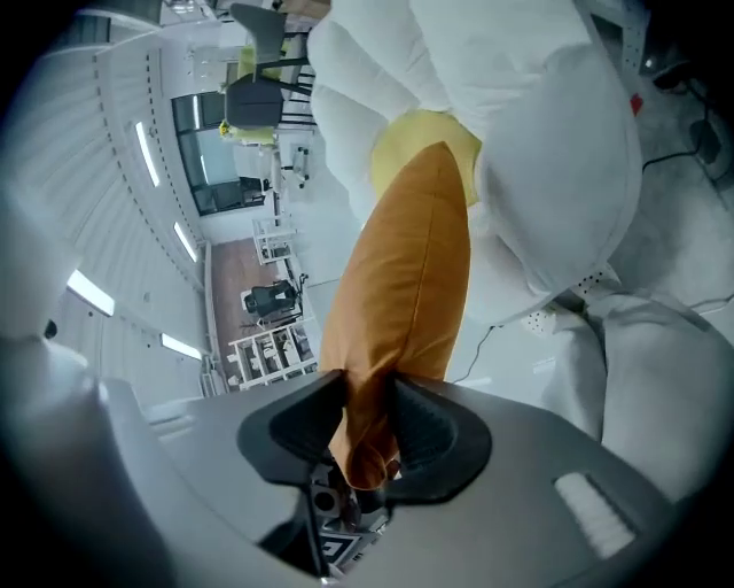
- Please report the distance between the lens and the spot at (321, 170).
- The camera is 1.45 meters from the spot at (321, 170).
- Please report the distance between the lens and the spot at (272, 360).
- The camera is 3.50 meters from the spot at (272, 360).
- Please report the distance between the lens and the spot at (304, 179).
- The camera is 1.76 meters from the spot at (304, 179).
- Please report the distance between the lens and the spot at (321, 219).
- The camera is 1.76 meters from the spot at (321, 219).
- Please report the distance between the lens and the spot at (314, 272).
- The camera is 2.57 meters from the spot at (314, 272).
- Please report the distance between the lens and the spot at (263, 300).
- The camera is 2.57 meters from the spot at (263, 300).
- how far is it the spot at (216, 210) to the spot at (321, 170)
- About 5.13 meters apart.
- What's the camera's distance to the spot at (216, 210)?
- 4.06 meters.
